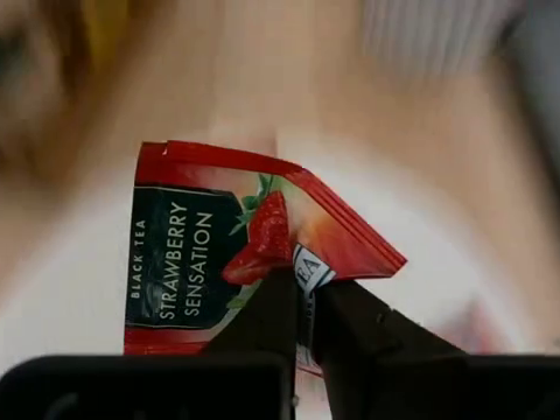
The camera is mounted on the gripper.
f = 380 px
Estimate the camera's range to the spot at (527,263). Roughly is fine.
I'd estimate 0.29 m.

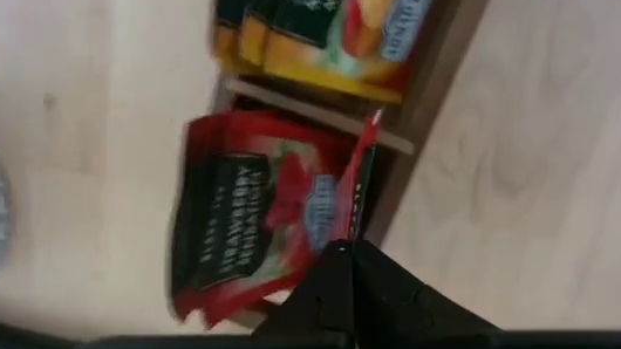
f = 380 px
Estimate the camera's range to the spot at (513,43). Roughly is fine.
I'd estimate 0.17 m.

